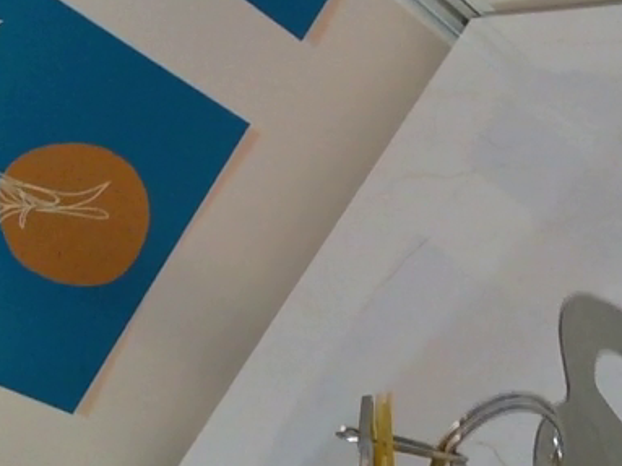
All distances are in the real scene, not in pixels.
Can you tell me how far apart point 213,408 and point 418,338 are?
0.450 metres

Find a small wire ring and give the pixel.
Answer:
[505,403]

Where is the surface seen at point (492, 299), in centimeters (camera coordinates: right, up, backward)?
(11.8, -4.3, -40.5)

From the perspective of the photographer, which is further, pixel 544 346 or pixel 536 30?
pixel 536 30

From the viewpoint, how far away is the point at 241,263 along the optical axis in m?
0.788

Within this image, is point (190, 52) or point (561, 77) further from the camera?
point (190, 52)

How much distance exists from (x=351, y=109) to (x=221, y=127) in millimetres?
153

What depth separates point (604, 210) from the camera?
359 mm

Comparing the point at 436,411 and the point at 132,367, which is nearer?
the point at 436,411

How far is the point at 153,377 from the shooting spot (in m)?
0.802

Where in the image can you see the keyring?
(449, 439)

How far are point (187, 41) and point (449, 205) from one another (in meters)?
0.360

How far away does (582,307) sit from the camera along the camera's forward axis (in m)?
0.332

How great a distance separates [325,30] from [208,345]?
402 millimetres

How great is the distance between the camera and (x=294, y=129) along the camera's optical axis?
761mm

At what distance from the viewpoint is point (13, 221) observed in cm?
72.7

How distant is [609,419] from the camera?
0.920 feet

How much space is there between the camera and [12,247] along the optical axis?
73.4cm

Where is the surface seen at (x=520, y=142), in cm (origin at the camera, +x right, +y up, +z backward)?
(15.9, 6.9, -47.9)
